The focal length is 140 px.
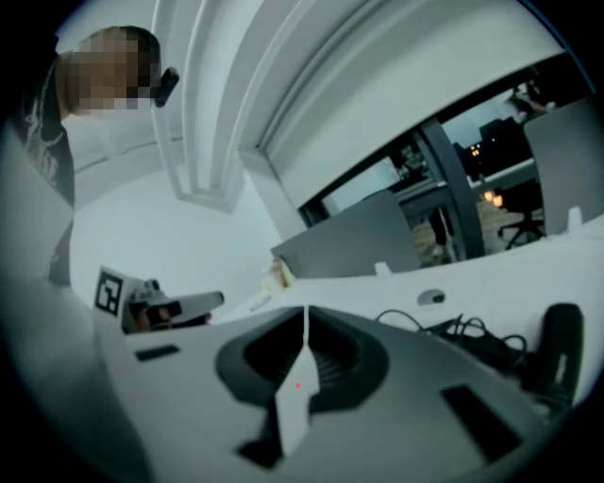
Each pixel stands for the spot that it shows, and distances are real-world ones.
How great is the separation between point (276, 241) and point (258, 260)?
0.65 meters

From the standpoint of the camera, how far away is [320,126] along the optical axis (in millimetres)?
625

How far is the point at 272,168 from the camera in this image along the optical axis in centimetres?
103.2

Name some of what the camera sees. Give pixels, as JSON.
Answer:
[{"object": "dryer", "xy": [557, 354]}, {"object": "cord", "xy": [462, 335]}]

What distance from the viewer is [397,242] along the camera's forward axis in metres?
0.34

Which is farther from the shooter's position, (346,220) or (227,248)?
(227,248)

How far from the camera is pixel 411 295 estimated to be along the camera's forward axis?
285 mm

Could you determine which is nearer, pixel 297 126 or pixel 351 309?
pixel 351 309

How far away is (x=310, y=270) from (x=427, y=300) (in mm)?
533

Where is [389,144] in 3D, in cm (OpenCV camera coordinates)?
(37.4, -41.9, 50.9)

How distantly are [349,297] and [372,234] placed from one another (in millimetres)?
211

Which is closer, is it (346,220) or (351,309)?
(351,309)

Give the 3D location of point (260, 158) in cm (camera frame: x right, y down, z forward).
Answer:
(-34.5, -63.7, 100.4)

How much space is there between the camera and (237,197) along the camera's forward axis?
125.9 cm

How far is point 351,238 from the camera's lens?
447 millimetres

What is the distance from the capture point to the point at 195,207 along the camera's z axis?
4.402 feet

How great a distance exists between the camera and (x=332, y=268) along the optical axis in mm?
584

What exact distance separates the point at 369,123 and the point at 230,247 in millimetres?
1578
